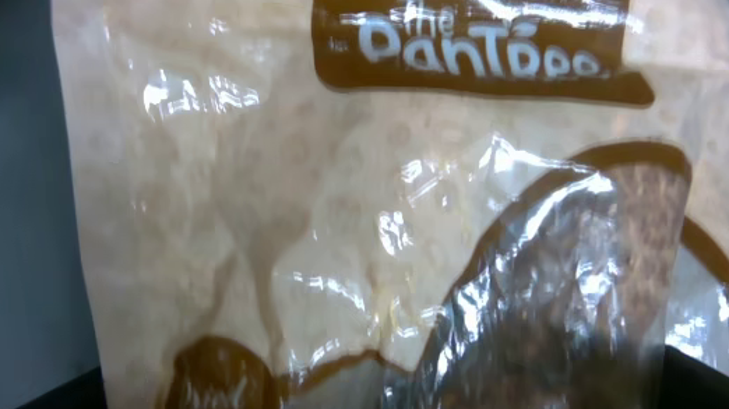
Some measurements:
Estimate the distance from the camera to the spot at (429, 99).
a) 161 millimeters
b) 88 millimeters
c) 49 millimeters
b
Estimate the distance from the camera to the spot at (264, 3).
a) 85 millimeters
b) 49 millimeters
a
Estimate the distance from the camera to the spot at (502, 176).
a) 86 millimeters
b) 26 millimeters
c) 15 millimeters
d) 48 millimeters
a
